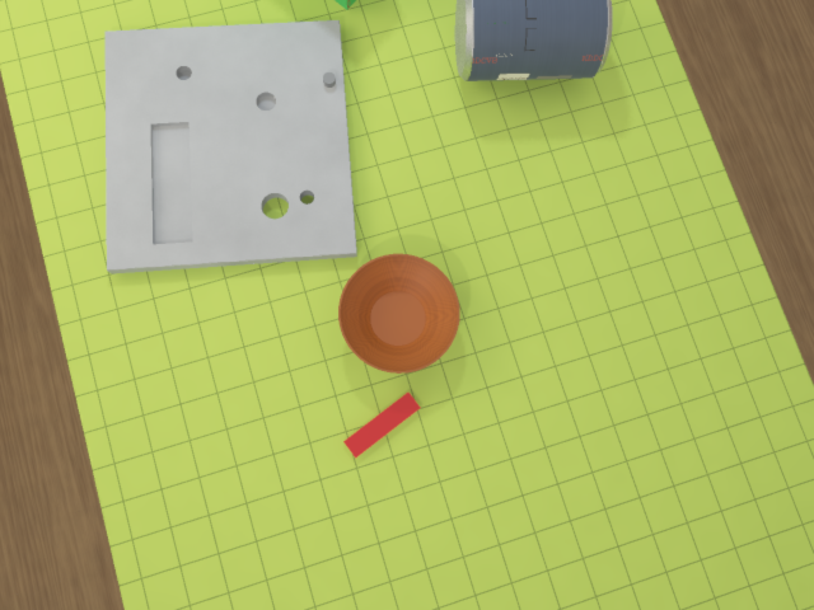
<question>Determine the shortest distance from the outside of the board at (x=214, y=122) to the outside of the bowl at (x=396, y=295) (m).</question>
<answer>0.022 m</answer>
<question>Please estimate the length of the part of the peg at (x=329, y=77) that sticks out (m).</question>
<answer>0.007 m</answer>
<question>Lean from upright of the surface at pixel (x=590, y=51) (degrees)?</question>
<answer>33 degrees</answer>
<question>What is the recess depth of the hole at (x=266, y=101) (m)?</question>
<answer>0.006 m</answer>
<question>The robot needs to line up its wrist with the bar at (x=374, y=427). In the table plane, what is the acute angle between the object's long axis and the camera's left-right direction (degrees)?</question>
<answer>37 degrees</answer>
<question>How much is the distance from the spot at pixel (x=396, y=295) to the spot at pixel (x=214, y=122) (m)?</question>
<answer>0.198 m</answer>
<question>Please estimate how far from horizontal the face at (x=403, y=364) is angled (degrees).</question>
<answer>47 degrees</answer>
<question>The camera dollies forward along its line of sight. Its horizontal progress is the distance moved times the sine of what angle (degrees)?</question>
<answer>12 degrees</answer>
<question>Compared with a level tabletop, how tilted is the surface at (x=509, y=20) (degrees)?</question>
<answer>20 degrees</answer>
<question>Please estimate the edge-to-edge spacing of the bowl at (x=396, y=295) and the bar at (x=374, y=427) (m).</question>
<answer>0.024 m</answer>
